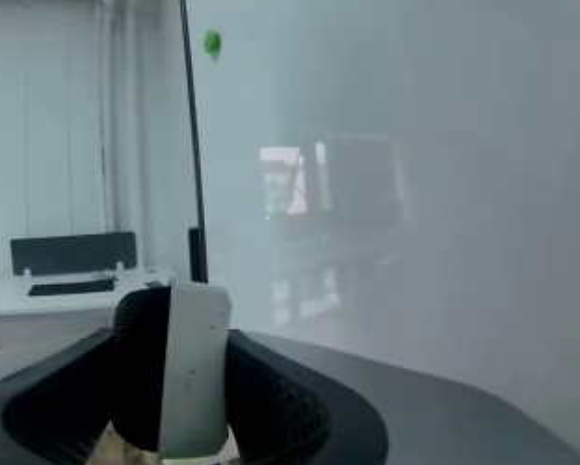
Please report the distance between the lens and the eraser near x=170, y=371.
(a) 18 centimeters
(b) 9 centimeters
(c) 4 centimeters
(b)
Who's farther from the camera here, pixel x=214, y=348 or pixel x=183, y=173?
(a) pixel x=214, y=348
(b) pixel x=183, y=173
(b)
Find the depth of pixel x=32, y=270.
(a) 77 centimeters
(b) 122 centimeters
(b)
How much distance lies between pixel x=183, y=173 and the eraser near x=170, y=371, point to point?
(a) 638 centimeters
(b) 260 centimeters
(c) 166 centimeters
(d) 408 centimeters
(c)
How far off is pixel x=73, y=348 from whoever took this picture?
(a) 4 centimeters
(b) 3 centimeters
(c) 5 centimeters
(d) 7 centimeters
(d)
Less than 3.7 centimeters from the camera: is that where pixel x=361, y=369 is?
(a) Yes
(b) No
(b)
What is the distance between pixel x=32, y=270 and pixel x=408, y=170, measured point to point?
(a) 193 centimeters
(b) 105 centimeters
(a)
